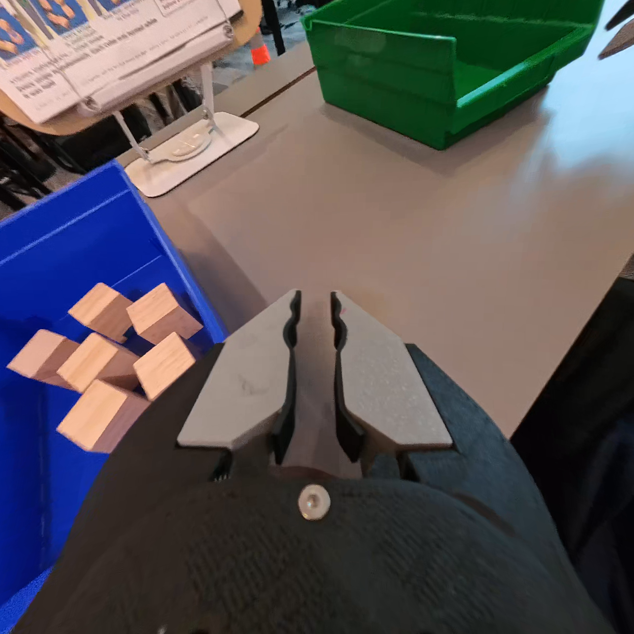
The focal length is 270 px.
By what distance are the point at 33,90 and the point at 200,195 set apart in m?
0.18

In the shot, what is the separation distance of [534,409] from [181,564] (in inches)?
14.36

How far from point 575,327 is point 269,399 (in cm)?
22.6

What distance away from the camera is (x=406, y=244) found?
0.852 ft

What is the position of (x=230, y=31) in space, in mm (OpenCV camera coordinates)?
(-109, -361, 336)

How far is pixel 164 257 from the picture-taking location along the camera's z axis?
32.8cm

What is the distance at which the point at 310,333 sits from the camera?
23.2cm

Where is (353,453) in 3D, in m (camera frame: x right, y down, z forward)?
(0.011, 0.040, 0.077)

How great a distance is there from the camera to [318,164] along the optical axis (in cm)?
36.4

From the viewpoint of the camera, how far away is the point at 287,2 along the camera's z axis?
3.99 metres

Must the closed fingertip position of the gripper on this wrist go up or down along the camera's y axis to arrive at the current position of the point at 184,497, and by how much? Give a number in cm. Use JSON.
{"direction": "down", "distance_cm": 4.9}

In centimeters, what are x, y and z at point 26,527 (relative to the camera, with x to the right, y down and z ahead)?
(-20.6, 15.0, 18.9)

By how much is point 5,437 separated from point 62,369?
6.7 cm

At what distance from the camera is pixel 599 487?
9.01 inches

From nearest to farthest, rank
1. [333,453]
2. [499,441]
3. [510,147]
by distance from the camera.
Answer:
[499,441] → [333,453] → [510,147]

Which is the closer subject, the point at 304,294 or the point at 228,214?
the point at 304,294

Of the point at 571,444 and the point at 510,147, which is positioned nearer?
the point at 571,444

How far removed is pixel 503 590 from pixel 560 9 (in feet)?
1.77

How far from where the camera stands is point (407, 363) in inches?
3.60

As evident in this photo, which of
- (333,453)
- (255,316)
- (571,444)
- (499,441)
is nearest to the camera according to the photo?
(499,441)

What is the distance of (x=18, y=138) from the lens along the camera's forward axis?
2710 millimetres

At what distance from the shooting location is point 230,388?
78 millimetres

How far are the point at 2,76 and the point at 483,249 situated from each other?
492mm

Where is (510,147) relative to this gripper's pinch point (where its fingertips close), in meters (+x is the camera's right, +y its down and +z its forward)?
(0.216, -0.174, 0.144)

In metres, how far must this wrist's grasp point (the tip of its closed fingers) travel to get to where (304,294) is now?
0.10

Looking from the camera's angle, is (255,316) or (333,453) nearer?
(255,316)

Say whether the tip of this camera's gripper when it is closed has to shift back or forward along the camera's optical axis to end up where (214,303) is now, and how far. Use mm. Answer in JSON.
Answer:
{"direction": "forward", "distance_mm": 123}
